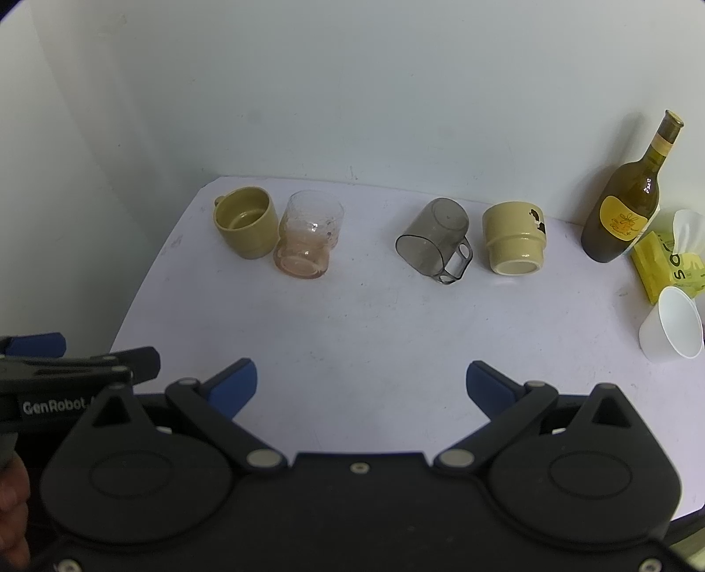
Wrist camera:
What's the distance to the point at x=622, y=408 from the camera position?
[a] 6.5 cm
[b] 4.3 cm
[a]
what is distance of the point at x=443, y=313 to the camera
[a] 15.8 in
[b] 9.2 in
[a]
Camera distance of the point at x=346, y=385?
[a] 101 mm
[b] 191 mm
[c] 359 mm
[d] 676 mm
[c]
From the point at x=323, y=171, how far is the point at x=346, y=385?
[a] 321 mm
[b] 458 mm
[a]
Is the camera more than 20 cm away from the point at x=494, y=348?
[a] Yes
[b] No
[a]
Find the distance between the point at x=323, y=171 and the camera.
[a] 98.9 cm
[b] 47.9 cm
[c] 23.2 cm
[b]
